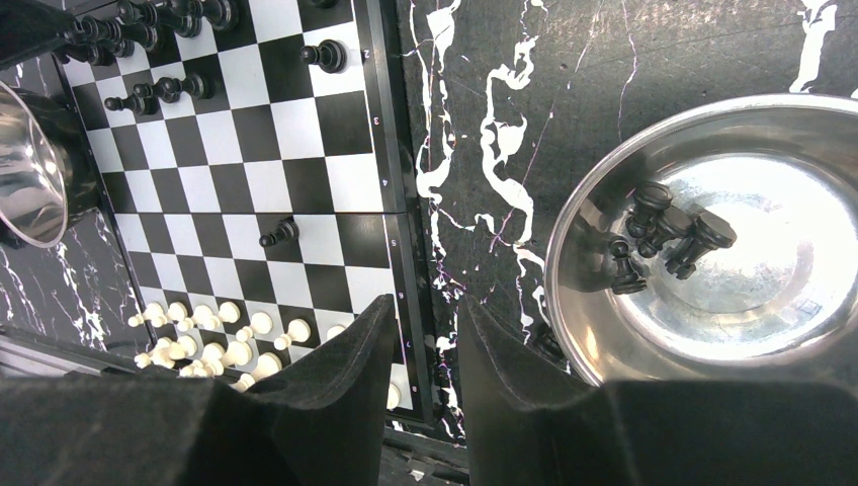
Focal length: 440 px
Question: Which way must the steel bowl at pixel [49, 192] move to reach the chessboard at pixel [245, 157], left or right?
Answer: right

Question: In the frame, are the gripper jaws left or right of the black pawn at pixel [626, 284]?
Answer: left

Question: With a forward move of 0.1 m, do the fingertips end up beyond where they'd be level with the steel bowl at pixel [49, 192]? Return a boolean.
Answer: false

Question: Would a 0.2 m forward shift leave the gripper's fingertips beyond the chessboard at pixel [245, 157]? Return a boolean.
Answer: true

